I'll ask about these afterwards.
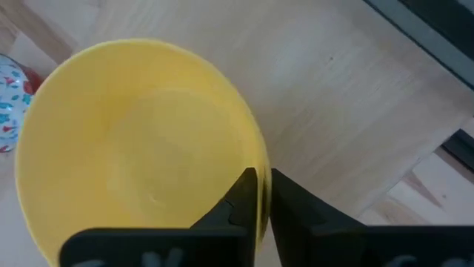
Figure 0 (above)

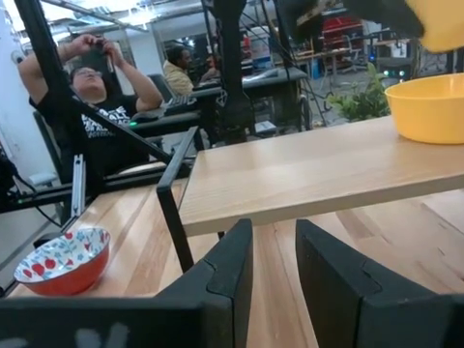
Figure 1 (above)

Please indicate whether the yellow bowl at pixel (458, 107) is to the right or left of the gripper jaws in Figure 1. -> right
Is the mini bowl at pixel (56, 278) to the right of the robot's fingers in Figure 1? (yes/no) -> No
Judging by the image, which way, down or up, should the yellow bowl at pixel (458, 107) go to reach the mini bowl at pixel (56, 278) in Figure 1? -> down
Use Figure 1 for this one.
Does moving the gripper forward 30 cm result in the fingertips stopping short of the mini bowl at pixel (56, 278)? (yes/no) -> No
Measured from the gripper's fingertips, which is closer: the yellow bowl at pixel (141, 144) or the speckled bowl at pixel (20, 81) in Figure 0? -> yellow bowl
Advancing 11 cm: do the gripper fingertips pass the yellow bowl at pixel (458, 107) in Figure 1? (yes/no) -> No
